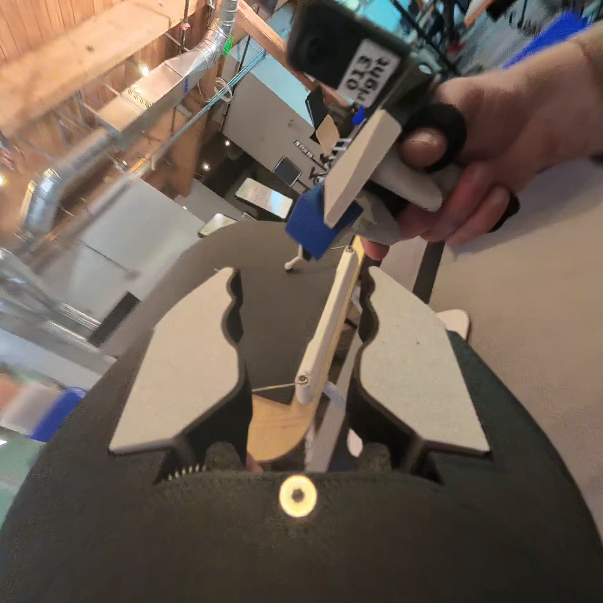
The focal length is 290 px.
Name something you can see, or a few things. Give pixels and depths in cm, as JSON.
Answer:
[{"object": "cube", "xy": [310, 226], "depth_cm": 14.2}]

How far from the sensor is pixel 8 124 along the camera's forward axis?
2.323 m

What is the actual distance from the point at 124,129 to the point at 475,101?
12.245ft

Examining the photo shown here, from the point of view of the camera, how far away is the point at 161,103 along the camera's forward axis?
3.228 metres

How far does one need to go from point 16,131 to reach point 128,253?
1952 mm

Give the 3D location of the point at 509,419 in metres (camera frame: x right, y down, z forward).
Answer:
(0.047, 0.026, 0.066)

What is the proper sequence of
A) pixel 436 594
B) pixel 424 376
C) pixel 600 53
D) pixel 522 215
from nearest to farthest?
pixel 436 594, pixel 424 376, pixel 600 53, pixel 522 215

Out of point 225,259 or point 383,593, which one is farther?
point 225,259

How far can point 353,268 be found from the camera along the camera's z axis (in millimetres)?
377

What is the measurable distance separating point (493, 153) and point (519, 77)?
5.0 cm

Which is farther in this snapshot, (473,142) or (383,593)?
(473,142)

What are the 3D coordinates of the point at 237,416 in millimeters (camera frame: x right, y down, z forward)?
(-16, 28, 72)

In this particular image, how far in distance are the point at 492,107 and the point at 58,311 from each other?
464.8 centimetres

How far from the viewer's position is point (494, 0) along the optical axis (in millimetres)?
1297

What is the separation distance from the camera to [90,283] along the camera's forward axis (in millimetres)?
3932

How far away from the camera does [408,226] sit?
19.9cm

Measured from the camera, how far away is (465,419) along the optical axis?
0.216 feet

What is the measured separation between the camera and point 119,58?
9.448ft
